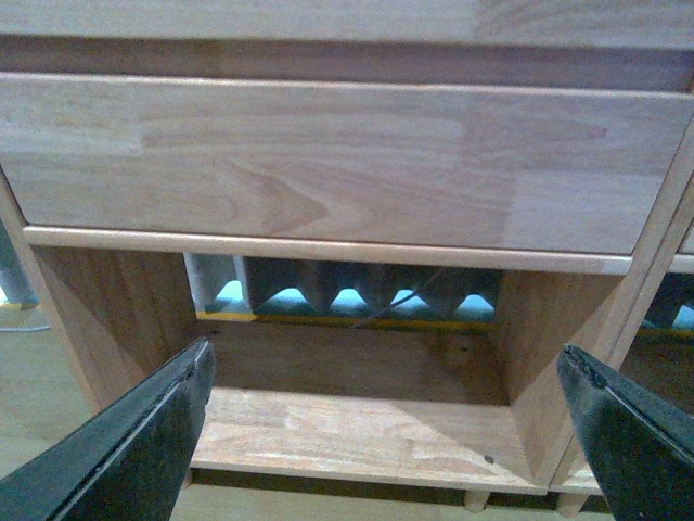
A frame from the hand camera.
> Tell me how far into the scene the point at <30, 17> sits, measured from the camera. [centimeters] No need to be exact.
Roughly 31cm from the viewpoint.
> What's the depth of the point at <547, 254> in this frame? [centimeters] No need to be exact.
39cm from the camera.
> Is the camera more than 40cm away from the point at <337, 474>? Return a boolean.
true
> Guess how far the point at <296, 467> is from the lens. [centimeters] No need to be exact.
About 61cm.
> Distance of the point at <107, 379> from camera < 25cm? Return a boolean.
false
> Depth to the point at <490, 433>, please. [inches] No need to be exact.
26in or so.
